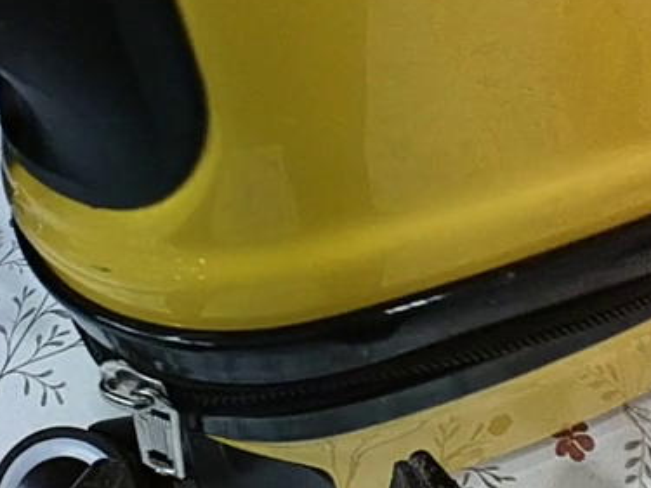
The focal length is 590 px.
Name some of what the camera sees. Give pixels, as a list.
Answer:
- black zipper band (481, 339)

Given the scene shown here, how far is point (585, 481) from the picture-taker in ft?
0.631

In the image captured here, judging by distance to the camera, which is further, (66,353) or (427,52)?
(66,353)

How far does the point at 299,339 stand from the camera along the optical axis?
0.281ft

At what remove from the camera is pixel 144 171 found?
0.068m

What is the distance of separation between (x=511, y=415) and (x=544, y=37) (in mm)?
141

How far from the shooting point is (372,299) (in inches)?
3.34

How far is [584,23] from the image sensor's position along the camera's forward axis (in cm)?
6.4

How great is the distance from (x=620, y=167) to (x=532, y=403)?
4.61 inches

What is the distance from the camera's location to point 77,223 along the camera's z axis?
7.8 cm

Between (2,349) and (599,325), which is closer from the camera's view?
(599,325)

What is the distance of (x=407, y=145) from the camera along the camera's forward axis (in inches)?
2.77

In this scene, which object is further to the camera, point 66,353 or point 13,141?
point 66,353

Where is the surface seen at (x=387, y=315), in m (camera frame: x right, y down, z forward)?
(0.009, 0.010, 0.086)

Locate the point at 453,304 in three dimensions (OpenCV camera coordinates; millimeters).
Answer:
(19, 9, 87)

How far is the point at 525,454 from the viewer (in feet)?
0.667
